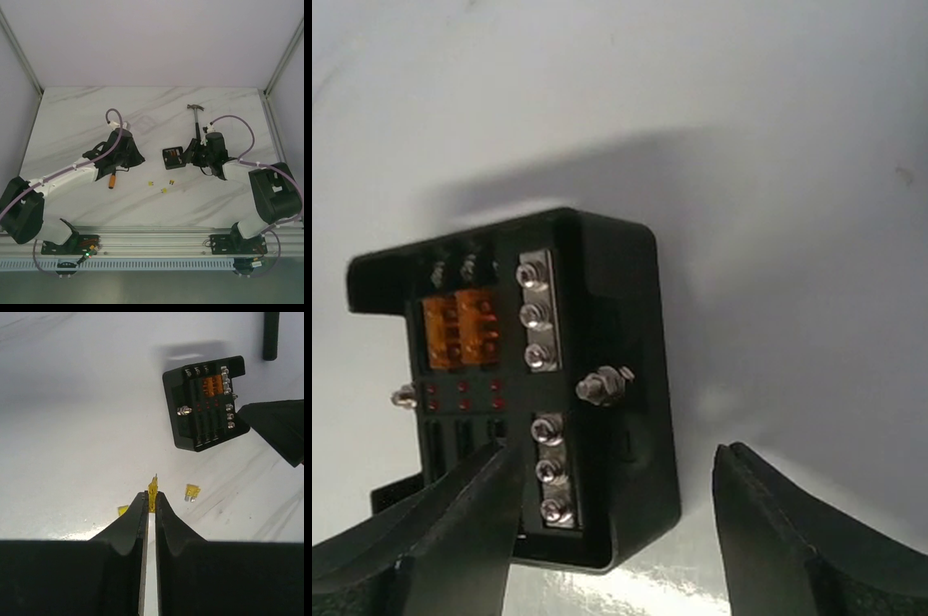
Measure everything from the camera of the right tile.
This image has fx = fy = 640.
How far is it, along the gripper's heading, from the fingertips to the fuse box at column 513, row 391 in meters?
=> About 0.020m.
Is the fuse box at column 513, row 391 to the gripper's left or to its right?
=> Hmm, left.
